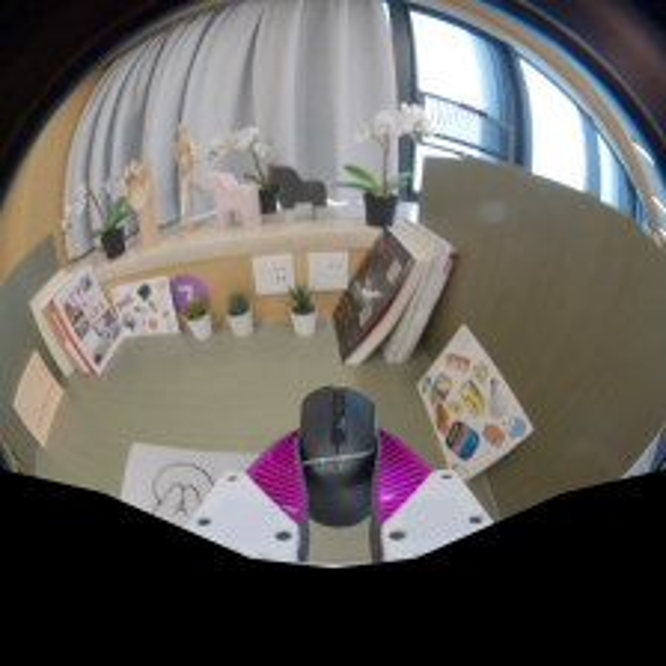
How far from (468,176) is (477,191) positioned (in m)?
0.034

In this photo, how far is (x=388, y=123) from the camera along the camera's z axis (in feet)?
1.174

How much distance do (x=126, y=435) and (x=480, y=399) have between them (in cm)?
59.6

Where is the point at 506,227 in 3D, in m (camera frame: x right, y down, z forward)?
(0.215, -0.130, 0.250)

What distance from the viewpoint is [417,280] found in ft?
1.306

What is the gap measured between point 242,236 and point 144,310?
12.92 inches

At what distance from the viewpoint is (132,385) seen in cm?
42.9

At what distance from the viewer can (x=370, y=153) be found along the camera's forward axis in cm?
72.0

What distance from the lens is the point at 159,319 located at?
55.2cm

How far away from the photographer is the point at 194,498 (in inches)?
10.73

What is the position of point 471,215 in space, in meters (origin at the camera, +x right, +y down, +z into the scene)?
(0.204, -0.173, 0.319)

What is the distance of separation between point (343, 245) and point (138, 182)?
0.536 metres

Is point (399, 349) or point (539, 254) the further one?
point (399, 349)

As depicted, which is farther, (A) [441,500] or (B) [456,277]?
(B) [456,277]

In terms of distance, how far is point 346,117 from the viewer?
613mm

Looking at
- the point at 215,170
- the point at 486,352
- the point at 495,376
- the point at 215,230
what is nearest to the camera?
the point at 495,376

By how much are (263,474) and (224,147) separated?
0.666 m

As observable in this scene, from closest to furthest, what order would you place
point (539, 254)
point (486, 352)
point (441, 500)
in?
point (441, 500), point (539, 254), point (486, 352)

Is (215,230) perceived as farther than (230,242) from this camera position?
Yes

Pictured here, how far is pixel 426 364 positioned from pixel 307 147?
0.764 meters

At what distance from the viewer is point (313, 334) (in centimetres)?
57.5

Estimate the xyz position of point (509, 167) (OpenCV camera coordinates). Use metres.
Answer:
(0.215, -0.201, 0.209)

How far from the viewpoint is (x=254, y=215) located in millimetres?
525
